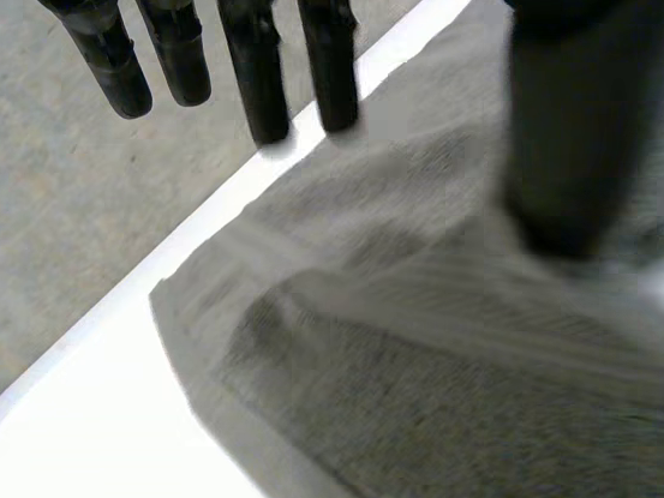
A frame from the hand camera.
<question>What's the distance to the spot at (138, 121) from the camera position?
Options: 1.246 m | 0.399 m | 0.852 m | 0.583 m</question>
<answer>0.583 m</answer>
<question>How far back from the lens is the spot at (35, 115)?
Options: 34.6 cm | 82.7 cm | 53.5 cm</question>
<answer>53.5 cm</answer>
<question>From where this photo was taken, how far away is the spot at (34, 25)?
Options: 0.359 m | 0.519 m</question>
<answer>0.519 m</answer>
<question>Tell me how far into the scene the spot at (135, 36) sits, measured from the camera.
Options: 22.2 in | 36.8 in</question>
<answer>22.2 in</answer>
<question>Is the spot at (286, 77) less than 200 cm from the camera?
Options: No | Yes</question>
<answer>Yes</answer>
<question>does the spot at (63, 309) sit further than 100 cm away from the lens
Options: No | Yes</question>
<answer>No</answer>
